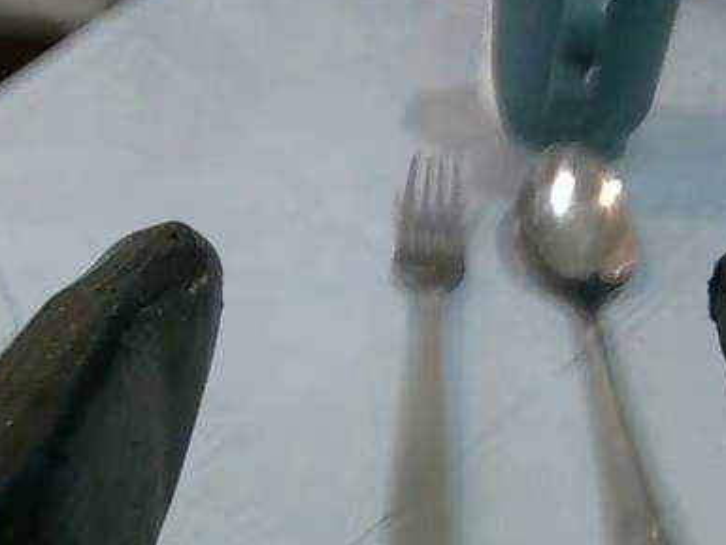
Input: How far does point (632, 423) lie from the point of view of this shot?
Output: Maybe 0.197 meters.
Input: Determine whether the fork at (423, 344) is located at a distance greater than 0.3 meters from the camera. Yes or no?
Output: No.
Input: Is point (57, 159) further back in the scene than the spoon at (587, 287)? Yes or no?
Output: Yes.
Input: I'd like the distance from the camera to point (210, 102).
Output: That's 0.364 meters.
Input: Find the depth of point (540, 183).
Output: 0.279 meters, roughly.
